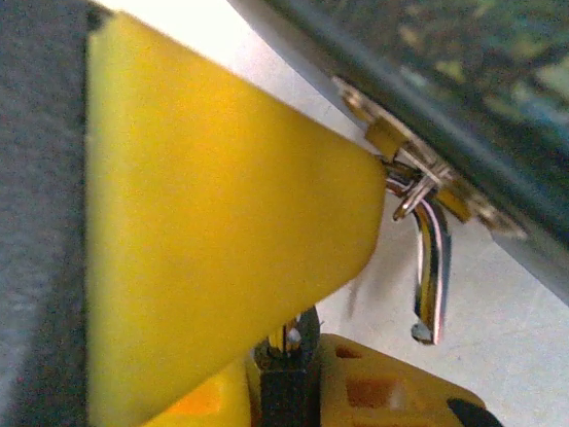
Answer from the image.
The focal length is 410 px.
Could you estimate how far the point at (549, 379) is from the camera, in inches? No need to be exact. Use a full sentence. The range from the camera to the point at (549, 379) is 4 inches.
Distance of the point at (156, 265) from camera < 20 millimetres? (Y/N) N
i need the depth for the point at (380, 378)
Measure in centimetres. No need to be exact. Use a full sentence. In this image, the depth of the point at (380, 378) is roughly 7 centimetres.
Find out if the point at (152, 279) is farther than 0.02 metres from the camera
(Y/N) Y
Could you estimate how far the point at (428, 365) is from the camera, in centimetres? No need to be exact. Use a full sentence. In camera coordinates, the point at (428, 365) has a depth of 10 centimetres.
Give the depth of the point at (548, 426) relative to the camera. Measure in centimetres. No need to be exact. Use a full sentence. Measured from the camera, the point at (548, 426) is 9 centimetres away.
